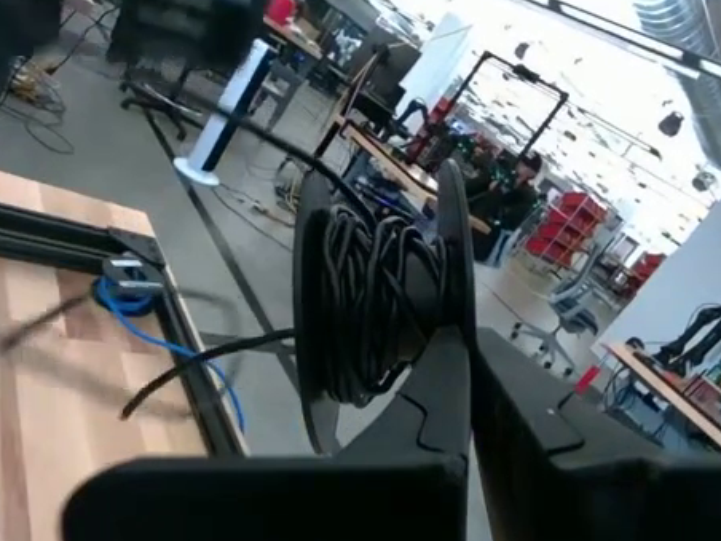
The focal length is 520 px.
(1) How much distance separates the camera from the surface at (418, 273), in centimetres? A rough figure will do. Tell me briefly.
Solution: The surface at (418, 273) is at a depth of 11 cm.
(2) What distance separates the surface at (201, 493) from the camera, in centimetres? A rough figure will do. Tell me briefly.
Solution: The surface at (201, 493) is at a depth of 3 cm.
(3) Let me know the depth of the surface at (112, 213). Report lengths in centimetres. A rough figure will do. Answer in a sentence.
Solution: The estimated depth of the surface at (112, 213) from the camera is 73 cm.
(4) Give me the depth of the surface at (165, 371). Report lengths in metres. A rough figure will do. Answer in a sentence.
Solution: The range from the camera to the surface at (165, 371) is 0.54 m.
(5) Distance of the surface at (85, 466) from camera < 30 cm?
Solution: no
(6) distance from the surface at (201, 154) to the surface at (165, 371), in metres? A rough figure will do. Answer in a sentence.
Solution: A straight line from the surface at (201, 154) to the surface at (165, 371) would be 3.00 m long.
